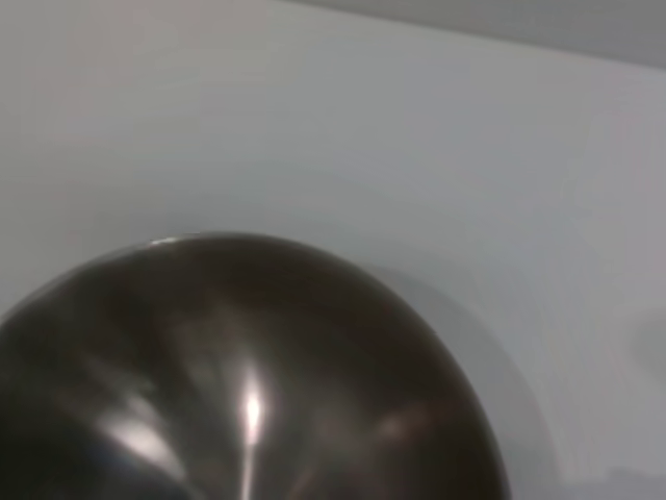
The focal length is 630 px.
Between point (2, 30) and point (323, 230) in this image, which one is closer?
point (323, 230)

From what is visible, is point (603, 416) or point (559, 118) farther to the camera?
point (559, 118)

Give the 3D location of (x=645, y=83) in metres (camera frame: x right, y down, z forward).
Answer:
(0.172, -0.094, 0.357)

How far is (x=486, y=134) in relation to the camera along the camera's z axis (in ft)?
1.140

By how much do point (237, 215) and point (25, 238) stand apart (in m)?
0.119

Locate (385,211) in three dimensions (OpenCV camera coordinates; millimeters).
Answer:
(24, -21, 336)

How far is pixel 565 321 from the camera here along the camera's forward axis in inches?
11.93

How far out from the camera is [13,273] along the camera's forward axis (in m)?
0.343

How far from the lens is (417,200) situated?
1.104 ft

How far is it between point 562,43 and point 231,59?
7.76 inches

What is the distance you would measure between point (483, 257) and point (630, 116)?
0.119 m

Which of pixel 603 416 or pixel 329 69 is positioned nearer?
pixel 603 416

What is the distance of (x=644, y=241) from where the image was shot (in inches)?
12.54

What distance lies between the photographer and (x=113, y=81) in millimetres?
386

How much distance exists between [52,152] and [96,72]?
0.058 meters

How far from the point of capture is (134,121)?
0.373 metres

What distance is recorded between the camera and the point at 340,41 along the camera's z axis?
1.263 feet

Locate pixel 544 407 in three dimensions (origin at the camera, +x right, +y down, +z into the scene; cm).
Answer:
(9.2, 7.1, 28.7)

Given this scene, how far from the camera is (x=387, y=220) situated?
0.334 metres

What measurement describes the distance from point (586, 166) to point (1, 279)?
31.7 cm

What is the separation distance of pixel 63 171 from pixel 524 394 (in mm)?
278
